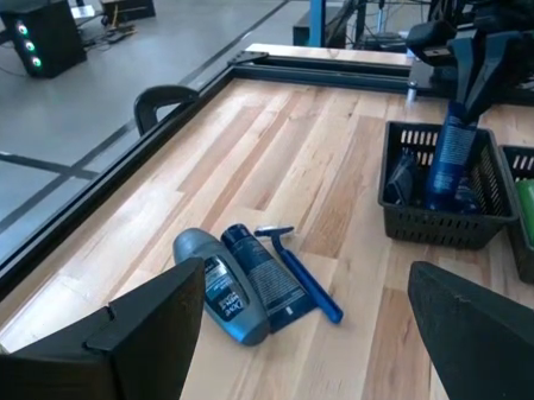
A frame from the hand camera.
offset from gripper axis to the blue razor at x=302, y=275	0.6 inches to the right; 4.2 inches down
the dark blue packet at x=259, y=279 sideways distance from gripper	0.9 inches to the left
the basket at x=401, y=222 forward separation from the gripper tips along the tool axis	9.0 inches
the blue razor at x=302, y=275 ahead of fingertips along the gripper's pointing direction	7.9 inches
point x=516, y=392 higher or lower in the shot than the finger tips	lower
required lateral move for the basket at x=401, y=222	right
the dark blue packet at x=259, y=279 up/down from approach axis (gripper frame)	4.1 inches down
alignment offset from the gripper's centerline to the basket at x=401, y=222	4.1 inches to the right; 2.7 inches down
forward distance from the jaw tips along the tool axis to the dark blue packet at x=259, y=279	7.5 inches
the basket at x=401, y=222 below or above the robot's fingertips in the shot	above
